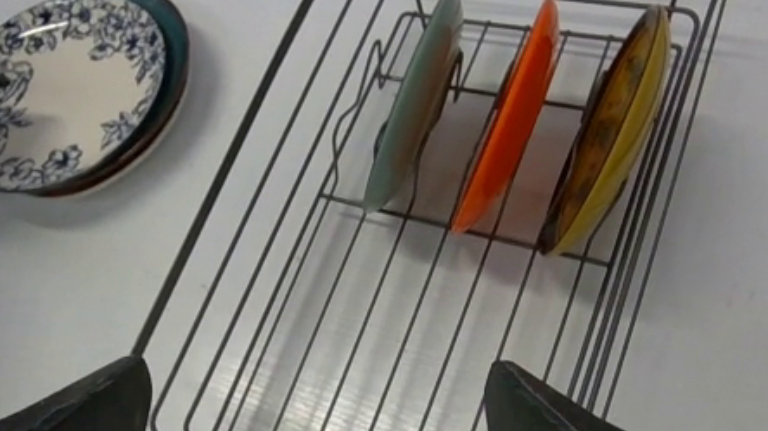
If this photo were placed immediately to the right of another photo, would the yellow plate at (614, 128) be closer to the join than to this photo's outer edge?
No.

To centre the yellow plate at (614, 128), which direction would be productive to pan, right or left?
Right.

